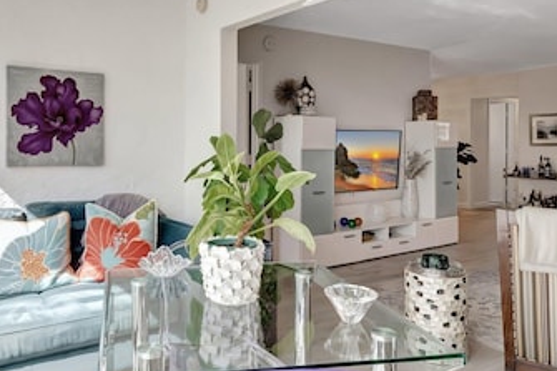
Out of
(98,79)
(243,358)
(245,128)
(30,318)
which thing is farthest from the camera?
(245,128)

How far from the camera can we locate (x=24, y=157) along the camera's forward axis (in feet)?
10.2

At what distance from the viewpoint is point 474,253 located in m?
6.17

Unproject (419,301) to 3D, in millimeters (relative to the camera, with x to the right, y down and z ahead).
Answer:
(803, 676, 3141)

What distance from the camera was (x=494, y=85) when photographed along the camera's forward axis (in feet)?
29.5

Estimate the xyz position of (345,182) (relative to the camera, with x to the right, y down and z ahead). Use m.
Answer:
(0.68, -0.05, 5.58)

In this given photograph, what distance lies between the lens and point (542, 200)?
8.48 meters

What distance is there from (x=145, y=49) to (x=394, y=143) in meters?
3.46

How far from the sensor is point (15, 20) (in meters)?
3.03

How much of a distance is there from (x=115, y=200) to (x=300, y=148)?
2031mm

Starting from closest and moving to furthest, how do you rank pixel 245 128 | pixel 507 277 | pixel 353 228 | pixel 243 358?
1. pixel 243 358
2. pixel 507 277
3. pixel 245 128
4. pixel 353 228

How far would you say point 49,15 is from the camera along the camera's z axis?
10.3 feet

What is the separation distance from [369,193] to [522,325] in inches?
128

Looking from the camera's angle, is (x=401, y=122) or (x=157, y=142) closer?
(x=157, y=142)

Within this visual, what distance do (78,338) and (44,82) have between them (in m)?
1.78

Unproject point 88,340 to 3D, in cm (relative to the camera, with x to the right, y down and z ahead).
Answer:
(-93, 75, 235)

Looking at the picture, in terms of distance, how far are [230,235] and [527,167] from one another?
8.06 meters

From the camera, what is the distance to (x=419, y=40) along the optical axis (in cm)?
597

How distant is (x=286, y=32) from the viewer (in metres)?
5.11

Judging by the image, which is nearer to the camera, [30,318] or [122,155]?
[30,318]

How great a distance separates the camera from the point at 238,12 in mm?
3285

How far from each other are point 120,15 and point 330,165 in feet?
8.35
